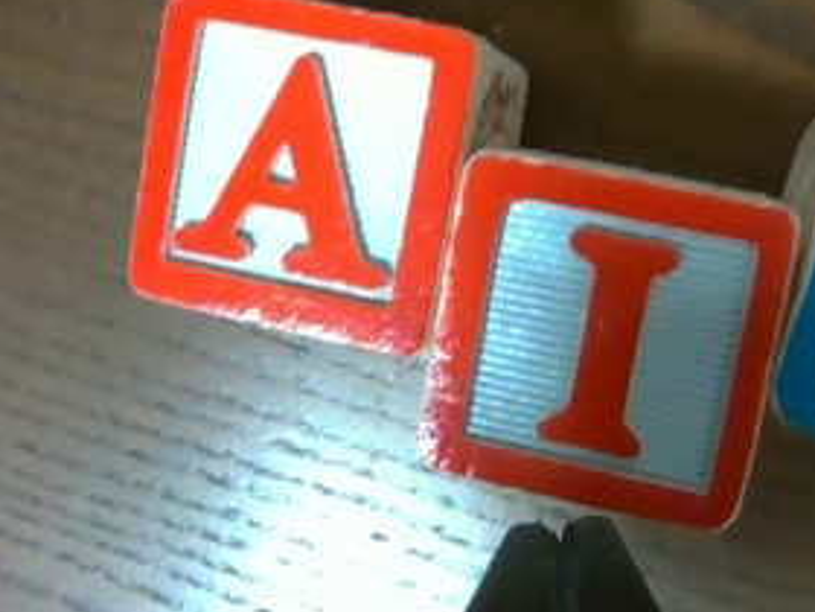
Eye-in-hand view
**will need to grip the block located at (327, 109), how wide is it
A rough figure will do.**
29 mm

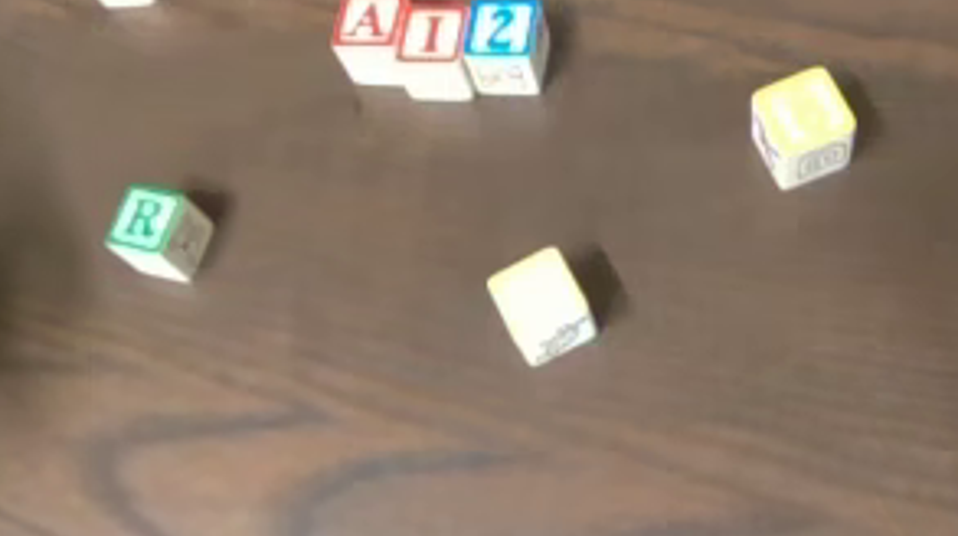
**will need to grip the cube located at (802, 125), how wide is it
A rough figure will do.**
35 mm

